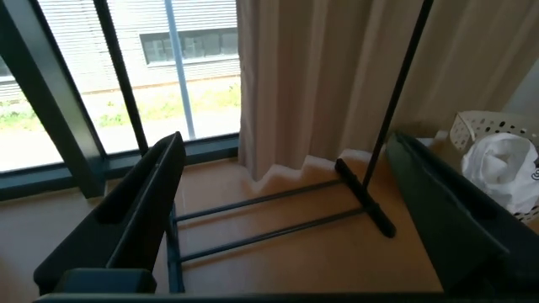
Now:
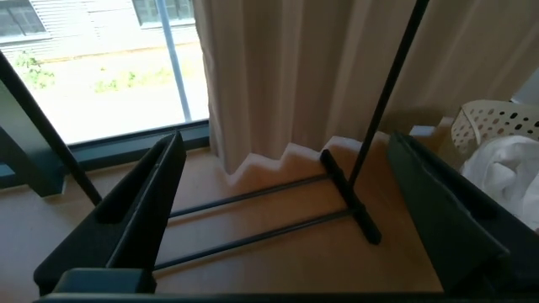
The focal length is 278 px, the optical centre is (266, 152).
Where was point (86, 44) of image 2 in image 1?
[140, 65]
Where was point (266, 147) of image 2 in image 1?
[288, 155]
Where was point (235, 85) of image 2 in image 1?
[266, 97]
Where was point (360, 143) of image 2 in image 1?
[370, 153]
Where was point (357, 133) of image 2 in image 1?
[367, 145]
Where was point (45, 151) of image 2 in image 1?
[95, 157]
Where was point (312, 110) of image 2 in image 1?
[328, 122]
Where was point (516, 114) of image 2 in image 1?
[504, 122]
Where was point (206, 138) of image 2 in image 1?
[234, 149]
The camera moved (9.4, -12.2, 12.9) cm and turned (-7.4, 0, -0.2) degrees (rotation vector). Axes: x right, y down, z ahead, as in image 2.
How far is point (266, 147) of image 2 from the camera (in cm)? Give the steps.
In image 1: (288, 155)
Lens distortion: small
With the camera's turn undone = (288, 155) rotated by (7.4, 0, 0.2) degrees = (288, 119)
Parallax in y = 119 − 147 = -28 px
Pixels from centre = 119 − 152 = -33 px
Depth = (focal length × move down − pixels from centre × move ahead) ÷ parallax = (278 × (-12.2) − (-33) × 12.9) ÷ (-28) = (-3391.6 − (-425.7)) ÷ (-28) = -2965.9 ÷ (-28) = 105.9 cm
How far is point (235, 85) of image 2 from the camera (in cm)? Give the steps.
In image 1: (266, 97)
Lens distortion: small
With the camera's turn undone = (266, 97) rotated by (7.4, 0, 0.2) degrees = (266, 58)
Parallax in x = 266 − 235 = 31 px
Pixels from centre = 266 − 266 = 0 px
Depth = (focal length × move right − pixels from centre × move ahead) ÷ parallax = (278 × 9.4 − 0 × 12.9) ÷ 31 = (2613.2 − 0) ÷ 31 = 2613.2 ÷ 31 = 84.3 cm
